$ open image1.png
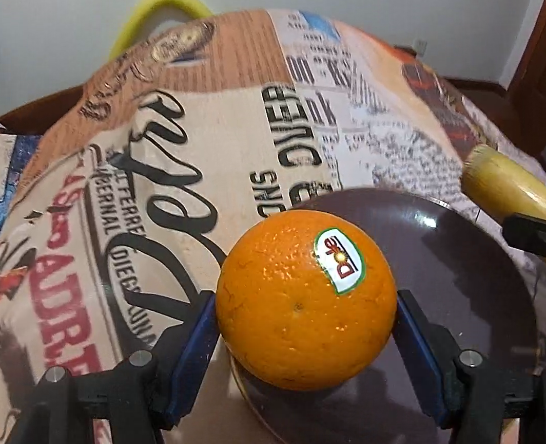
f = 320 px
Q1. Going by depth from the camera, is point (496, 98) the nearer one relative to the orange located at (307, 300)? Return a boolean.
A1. False

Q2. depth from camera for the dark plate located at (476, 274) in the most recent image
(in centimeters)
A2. Around 18.0 centimetres.

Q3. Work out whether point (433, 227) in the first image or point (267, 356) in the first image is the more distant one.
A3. point (433, 227) in the first image

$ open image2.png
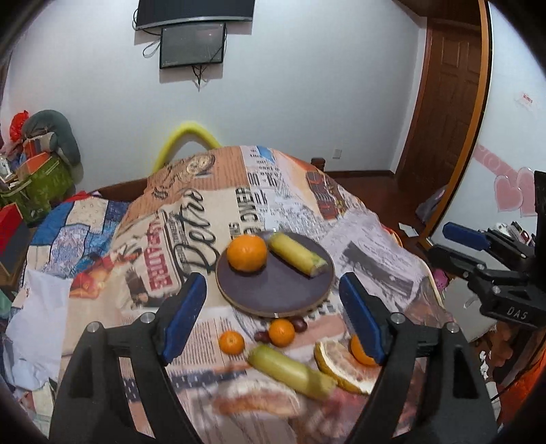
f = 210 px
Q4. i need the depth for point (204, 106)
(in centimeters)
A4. Depth: 117.7 centimetres.

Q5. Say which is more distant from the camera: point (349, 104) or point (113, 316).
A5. Point (349, 104) is farther.

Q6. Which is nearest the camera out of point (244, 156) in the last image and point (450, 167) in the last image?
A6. Point (244, 156) in the last image, I think.

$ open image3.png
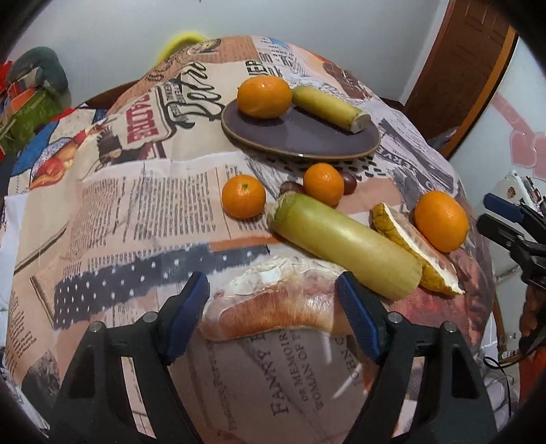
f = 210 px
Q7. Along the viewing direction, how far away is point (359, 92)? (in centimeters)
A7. It's 38.1 centimetres away.

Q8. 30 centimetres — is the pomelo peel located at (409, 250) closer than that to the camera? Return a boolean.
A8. True

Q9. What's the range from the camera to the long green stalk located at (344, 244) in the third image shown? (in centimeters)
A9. Estimated at 12.6 centimetres.

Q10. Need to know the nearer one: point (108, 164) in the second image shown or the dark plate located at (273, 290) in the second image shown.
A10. the dark plate located at (273, 290) in the second image shown

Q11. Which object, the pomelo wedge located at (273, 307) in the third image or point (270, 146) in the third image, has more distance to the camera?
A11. It's point (270, 146) in the third image.

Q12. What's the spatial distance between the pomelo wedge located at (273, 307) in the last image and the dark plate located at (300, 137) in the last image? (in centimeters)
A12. It comes to 18.4 centimetres.

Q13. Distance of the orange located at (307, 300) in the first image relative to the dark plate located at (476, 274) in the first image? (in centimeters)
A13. Somewhere around 15.7 centimetres.

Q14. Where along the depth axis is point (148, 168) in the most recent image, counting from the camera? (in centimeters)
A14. 16.2 centimetres or so.

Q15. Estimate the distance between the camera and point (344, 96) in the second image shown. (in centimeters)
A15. It's 142.7 centimetres away.

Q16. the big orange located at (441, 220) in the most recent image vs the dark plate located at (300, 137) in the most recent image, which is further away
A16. The dark plate.

